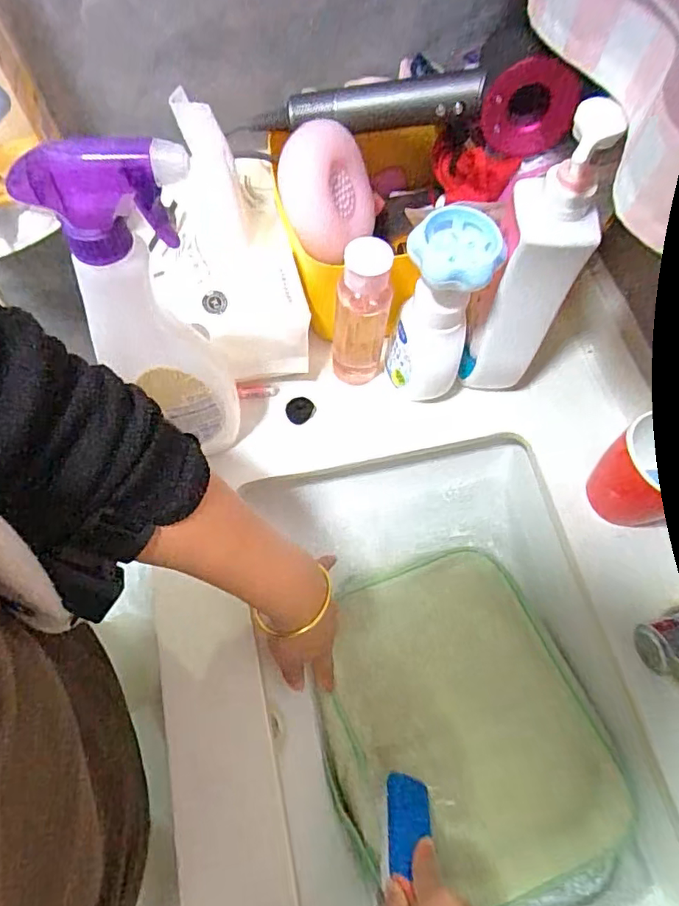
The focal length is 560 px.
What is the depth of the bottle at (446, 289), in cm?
48.5
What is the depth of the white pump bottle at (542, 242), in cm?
44.7
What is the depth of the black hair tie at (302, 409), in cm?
53.9
